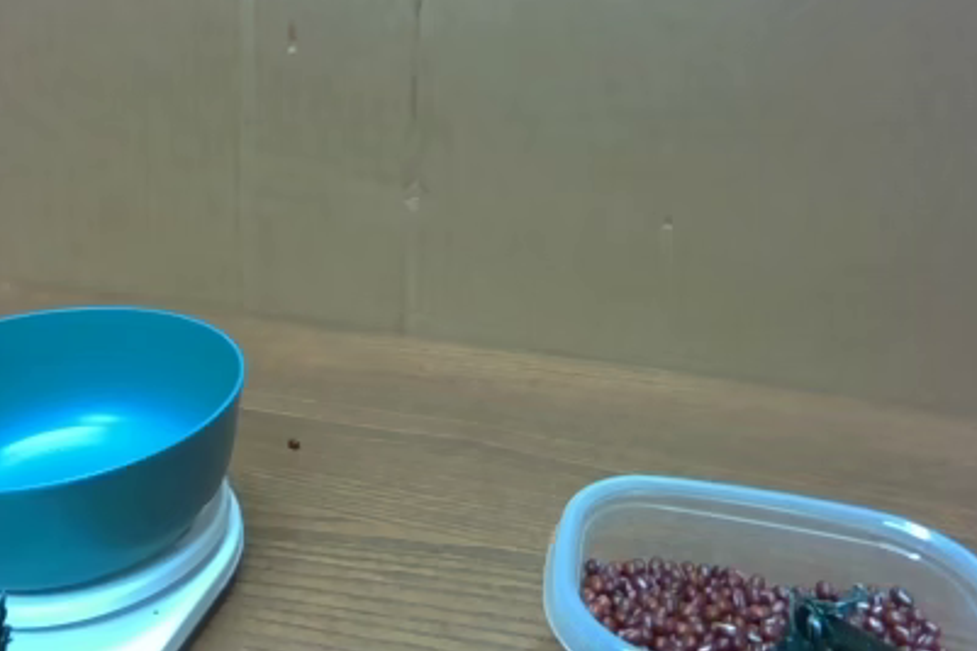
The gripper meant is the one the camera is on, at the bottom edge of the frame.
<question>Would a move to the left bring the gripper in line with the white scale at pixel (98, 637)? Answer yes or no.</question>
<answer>Yes</answer>
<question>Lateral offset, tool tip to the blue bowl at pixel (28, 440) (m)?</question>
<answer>Left 0.186 meters</answer>
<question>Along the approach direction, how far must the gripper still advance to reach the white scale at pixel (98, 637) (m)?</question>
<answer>0.164 meters</answer>
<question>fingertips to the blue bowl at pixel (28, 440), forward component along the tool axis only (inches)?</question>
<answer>10.7 inches</answer>
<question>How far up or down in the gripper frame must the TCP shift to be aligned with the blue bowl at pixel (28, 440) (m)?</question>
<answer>Down 0.133 meters</answer>
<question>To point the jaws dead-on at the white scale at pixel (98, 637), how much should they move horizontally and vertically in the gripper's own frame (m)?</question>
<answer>Left 0.118 meters; down 0.160 meters</answer>
